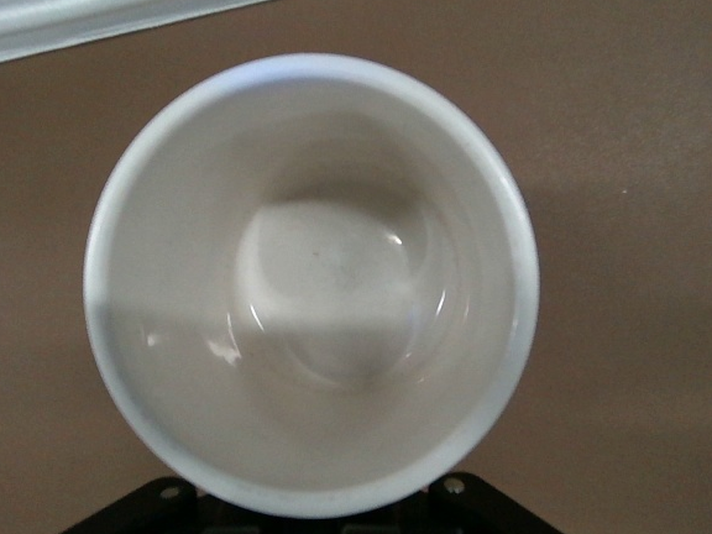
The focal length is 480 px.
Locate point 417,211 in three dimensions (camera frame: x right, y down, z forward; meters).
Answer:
(0.021, -0.019, 0.163)

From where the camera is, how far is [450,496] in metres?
0.109

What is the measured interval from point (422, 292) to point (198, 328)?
7.6 centimetres

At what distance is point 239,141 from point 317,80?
3.1cm

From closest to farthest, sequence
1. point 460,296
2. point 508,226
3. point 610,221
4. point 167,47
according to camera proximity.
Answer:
point 508,226 < point 460,296 < point 610,221 < point 167,47

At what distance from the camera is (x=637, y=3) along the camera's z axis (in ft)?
0.614

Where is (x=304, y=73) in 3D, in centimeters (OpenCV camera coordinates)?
(-1.0, -3.9, 9.5)

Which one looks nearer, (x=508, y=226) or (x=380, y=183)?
(x=508, y=226)

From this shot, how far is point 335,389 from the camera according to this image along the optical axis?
0.549ft

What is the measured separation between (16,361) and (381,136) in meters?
0.228

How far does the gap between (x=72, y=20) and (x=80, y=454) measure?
0.207 metres

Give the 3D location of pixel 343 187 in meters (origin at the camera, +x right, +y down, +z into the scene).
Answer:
(-0.004, -0.028, 0.165)

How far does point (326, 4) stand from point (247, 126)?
0.127 meters

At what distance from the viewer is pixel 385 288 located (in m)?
0.171

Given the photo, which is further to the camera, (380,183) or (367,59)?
(367,59)

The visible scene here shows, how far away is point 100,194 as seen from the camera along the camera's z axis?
22.8cm

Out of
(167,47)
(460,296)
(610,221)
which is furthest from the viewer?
(167,47)

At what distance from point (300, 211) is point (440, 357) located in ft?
0.228

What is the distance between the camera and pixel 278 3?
0.698 ft

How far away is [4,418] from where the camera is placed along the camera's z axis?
0.791 feet

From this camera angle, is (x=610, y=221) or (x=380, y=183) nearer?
(x=380, y=183)

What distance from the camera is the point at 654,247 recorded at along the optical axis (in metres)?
0.187

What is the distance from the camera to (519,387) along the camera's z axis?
0.198 meters
